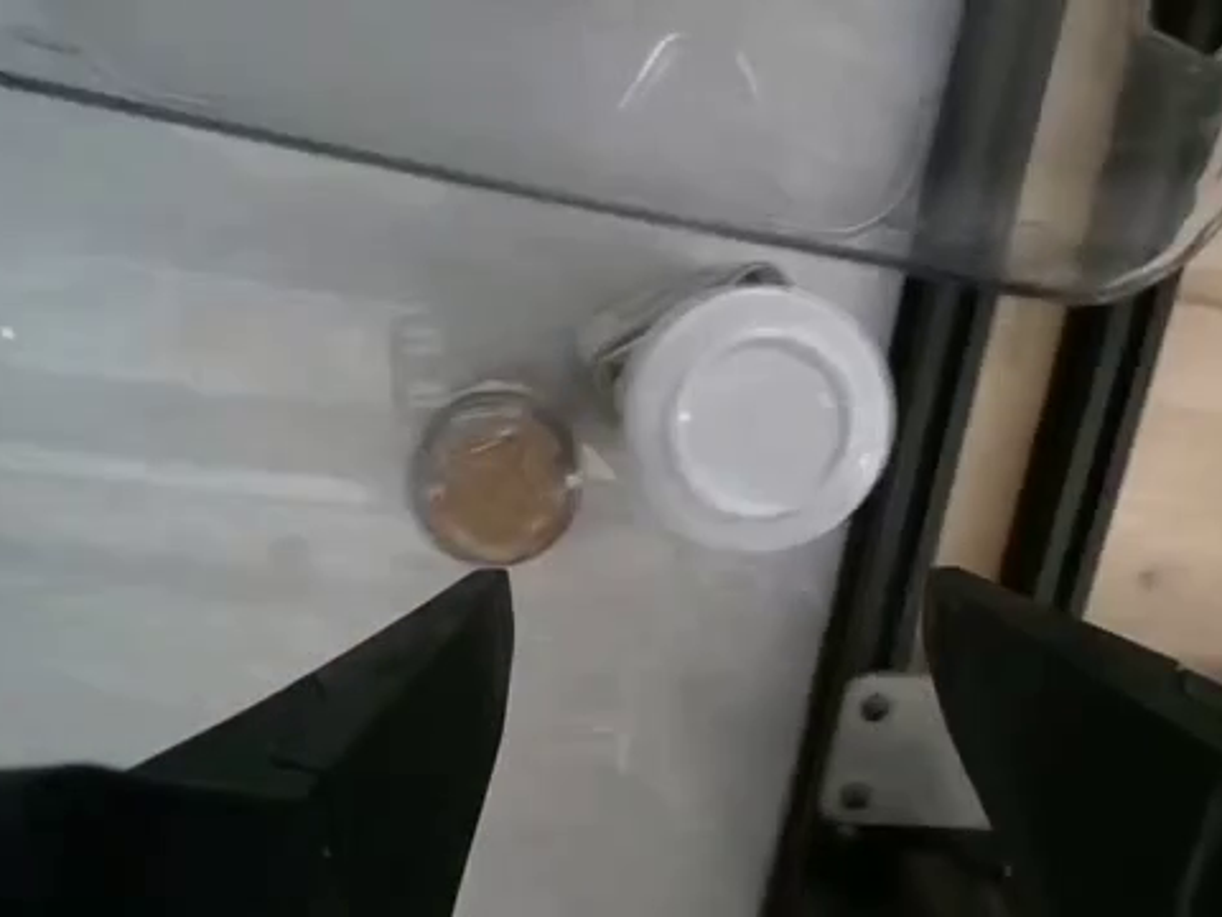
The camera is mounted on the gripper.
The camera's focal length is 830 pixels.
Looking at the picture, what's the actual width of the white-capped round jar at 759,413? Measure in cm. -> 4.6
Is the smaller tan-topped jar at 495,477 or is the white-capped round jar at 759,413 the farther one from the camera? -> smaller tan-topped jar
